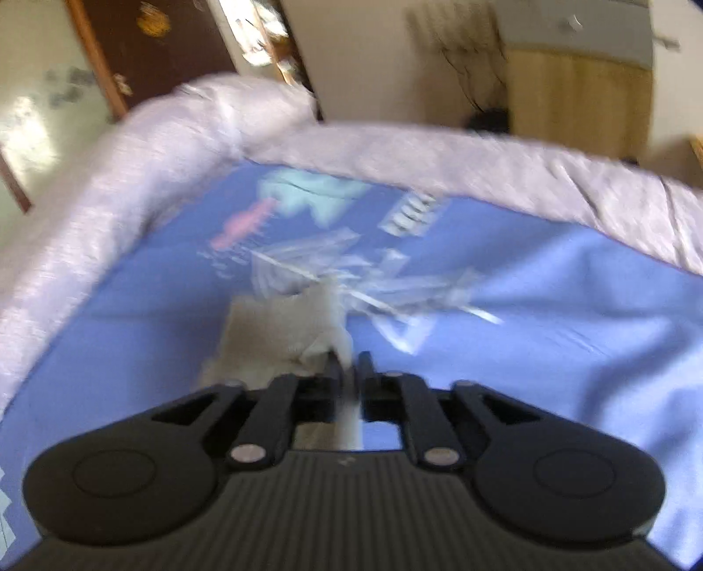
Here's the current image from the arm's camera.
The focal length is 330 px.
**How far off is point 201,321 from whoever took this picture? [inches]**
9.9 inches

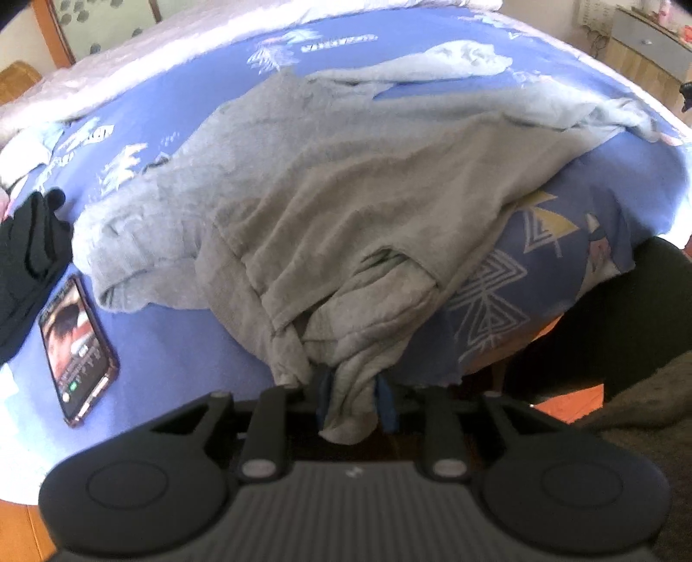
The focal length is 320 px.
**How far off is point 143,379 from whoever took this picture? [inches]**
7.7 inches

